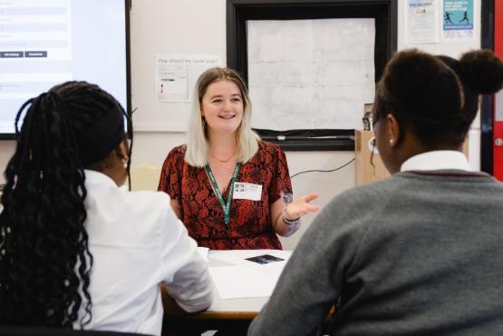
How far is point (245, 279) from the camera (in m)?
1.593
